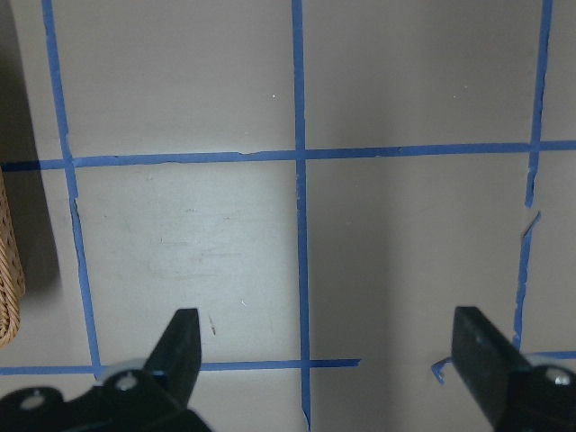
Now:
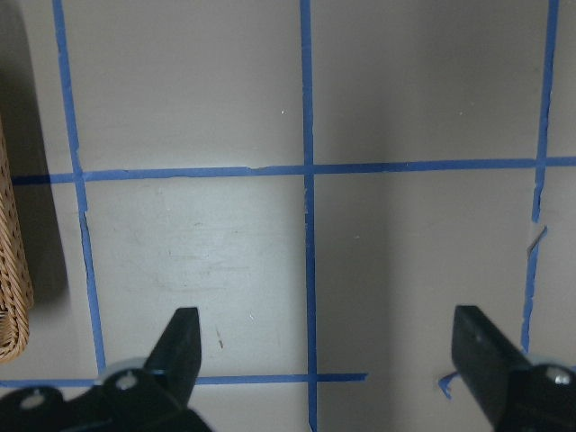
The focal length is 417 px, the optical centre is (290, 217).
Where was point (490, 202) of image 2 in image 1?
[483, 187]
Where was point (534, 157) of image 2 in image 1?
[528, 141]
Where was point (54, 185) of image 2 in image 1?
[44, 172]
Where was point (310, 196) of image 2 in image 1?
[302, 182]
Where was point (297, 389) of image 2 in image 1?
[290, 374]
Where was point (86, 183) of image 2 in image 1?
[77, 169]
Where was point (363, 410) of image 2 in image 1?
[356, 396]
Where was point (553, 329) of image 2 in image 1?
[546, 315]
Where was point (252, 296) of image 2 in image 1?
[244, 282]
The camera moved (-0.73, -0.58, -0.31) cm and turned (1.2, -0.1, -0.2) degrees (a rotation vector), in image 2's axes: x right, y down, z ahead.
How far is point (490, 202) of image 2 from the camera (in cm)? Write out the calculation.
Match in image 1: (483, 187)
Lens distortion: small
Without the rotation = (483, 187) rotated by (-1.2, 0.1, 0.2) degrees = (484, 196)
Parallax in x = 484 - 490 = -6 px, too small to triangulate
Estimated depth ≈ 43.5 cm
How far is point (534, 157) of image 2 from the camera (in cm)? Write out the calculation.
Match in image 1: (528, 141)
Lens distortion: small
Without the rotation = (528, 141) rotated by (-1.2, 0.1, 0.2) degrees = (528, 151)
Parallax in x = 528 - 534 = -6 px, too small to triangulate
Estimated depth ≈ 42.8 cm
